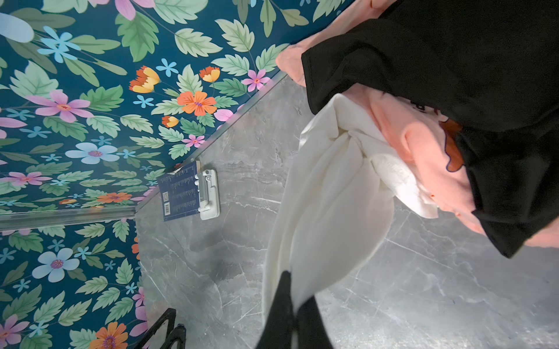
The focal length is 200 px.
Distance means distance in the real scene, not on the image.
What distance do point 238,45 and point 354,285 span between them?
426 mm

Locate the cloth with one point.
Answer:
(327, 211)

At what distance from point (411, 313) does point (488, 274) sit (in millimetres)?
101

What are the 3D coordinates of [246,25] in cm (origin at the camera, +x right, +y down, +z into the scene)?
(-7.8, -22.4, 32.7)

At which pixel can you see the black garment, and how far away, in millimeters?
(453,60), 199 millimeters

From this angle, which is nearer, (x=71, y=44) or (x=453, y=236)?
(x=453, y=236)

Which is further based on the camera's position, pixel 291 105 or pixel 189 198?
pixel 189 198

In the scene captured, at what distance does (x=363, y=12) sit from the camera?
0.242 meters

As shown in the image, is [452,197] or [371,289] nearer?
[452,197]

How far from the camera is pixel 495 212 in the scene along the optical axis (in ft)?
0.547

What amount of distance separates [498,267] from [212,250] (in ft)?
1.667

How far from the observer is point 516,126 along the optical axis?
179 mm

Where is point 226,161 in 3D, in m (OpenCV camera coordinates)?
(-0.159, -0.016, 0.474)

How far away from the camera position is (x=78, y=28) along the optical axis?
25.7cm

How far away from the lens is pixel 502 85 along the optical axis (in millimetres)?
184

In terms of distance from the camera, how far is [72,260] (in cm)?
61.1

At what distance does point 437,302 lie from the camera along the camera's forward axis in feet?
0.811

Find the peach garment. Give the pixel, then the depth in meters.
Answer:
(424, 157), 0.188 meters

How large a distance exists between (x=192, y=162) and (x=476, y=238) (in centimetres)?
61.6

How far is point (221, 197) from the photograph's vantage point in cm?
47.4
